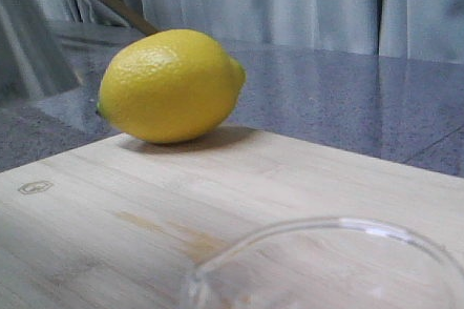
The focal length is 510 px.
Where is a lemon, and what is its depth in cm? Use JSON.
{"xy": [173, 83], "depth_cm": 29.4}
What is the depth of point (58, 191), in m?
0.268
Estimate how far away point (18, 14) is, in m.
0.118
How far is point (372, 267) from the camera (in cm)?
19.6
